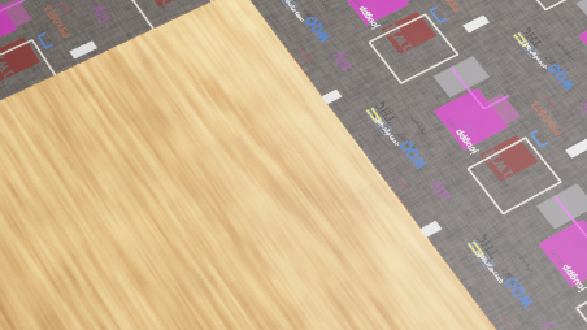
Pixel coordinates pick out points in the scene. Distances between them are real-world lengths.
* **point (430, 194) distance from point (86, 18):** 0.57 metres
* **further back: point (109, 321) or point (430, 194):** point (430, 194)
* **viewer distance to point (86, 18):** 2.34 metres
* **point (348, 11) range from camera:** 2.34 metres
